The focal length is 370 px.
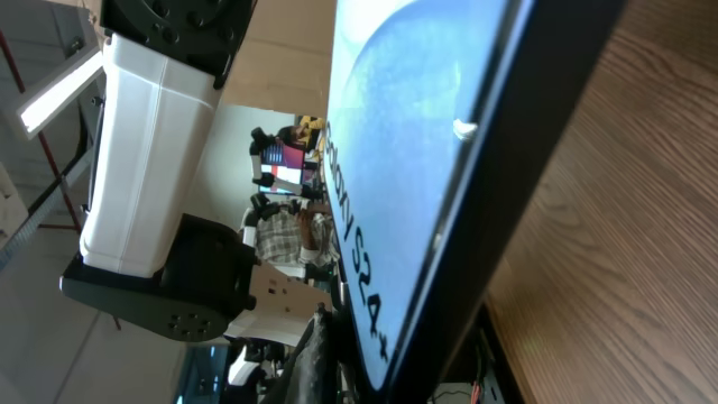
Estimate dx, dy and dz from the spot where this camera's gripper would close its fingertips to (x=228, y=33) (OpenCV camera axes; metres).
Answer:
(-0.061, -0.116, 0.080)

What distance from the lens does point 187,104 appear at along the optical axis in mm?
201

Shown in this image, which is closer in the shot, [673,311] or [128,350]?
[673,311]

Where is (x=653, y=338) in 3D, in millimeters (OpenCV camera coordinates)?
(240, 111, 291)

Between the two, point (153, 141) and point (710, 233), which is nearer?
point (153, 141)

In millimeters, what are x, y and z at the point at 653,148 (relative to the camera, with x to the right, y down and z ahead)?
(252, -44, 305)

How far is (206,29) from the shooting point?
0.172 meters

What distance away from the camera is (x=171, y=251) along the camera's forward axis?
28.5 centimetres

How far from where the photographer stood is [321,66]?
2.544 feet

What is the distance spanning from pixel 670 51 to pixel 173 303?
0.452m

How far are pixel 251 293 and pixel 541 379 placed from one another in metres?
0.336

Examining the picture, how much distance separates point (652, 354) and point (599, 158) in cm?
17.8

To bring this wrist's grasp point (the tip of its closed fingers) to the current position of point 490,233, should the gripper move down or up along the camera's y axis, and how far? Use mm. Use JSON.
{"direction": "up", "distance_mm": 31}

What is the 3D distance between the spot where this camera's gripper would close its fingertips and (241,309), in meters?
0.239

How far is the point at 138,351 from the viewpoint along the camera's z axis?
336.3 cm

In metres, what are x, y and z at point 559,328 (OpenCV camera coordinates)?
(0.218, 0.137, 0.388)

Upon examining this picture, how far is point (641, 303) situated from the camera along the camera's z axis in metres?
0.303

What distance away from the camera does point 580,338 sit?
35.9cm

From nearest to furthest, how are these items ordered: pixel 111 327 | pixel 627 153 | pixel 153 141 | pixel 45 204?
pixel 153 141, pixel 627 153, pixel 45 204, pixel 111 327

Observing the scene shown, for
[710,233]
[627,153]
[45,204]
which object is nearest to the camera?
[710,233]

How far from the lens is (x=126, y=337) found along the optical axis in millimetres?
3403

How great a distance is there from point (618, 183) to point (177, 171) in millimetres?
371

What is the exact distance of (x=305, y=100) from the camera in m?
0.819

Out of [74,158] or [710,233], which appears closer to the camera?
[710,233]

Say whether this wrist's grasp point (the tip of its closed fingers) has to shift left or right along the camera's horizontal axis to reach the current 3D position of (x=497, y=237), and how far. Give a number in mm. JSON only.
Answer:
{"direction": "right", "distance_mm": 16}

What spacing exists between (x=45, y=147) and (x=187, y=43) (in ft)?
12.412

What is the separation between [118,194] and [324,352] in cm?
22.3
